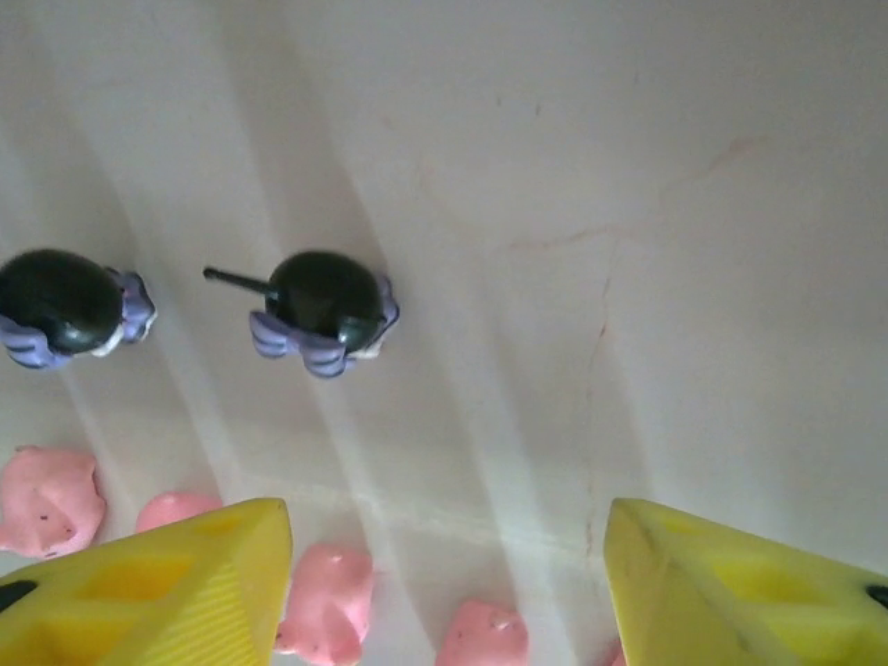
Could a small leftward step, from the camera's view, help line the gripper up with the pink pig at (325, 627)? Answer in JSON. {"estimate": "yes"}
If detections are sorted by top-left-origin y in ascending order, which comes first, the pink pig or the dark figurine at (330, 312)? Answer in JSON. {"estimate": "the dark figurine"}
